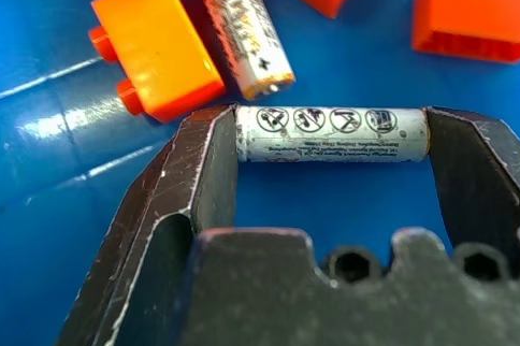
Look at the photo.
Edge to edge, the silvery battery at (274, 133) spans 1.3 centimetres.
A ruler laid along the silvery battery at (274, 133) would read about 4.7 centimetres.
